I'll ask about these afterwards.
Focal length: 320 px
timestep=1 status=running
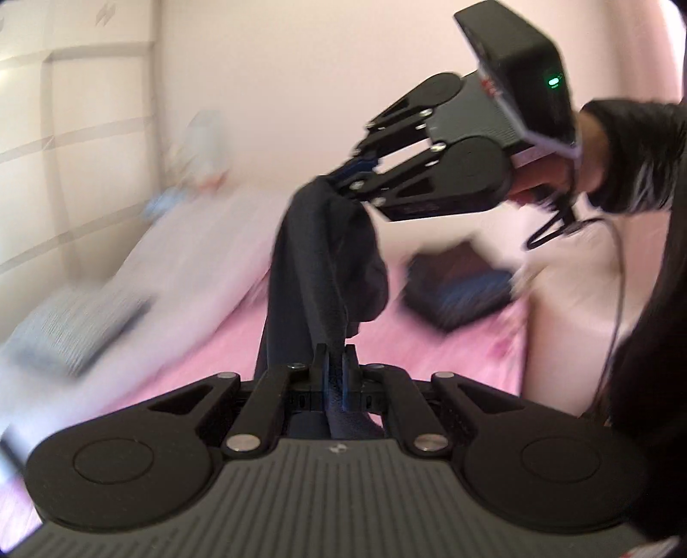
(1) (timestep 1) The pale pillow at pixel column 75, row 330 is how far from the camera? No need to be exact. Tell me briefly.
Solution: Roughly 641 millimetres from the viewpoint.
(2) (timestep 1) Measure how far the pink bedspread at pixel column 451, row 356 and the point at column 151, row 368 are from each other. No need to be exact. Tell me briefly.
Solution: It's about 800 millimetres.
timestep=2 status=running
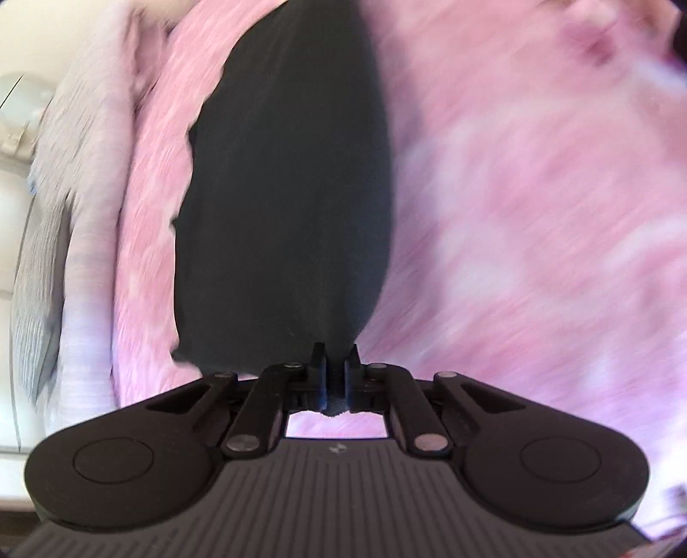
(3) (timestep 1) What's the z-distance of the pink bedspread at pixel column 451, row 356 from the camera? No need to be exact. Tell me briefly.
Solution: 823 millimetres.
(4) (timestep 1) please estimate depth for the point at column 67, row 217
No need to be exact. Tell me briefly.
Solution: I'd estimate 1409 millimetres.
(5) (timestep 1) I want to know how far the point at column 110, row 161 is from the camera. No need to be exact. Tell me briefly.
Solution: 1577 millimetres from the camera.
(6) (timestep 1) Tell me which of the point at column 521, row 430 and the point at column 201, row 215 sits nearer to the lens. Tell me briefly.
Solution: It's the point at column 521, row 430.
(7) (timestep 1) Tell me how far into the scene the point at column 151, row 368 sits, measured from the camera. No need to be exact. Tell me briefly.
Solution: It's 699 millimetres away.
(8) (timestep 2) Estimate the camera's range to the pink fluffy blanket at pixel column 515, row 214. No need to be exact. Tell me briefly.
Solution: 171 millimetres from the camera.
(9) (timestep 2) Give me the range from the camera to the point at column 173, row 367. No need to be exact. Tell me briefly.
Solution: Looks like 357 millimetres.
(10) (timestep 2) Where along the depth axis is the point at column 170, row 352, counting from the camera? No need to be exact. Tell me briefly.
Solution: 353 millimetres.
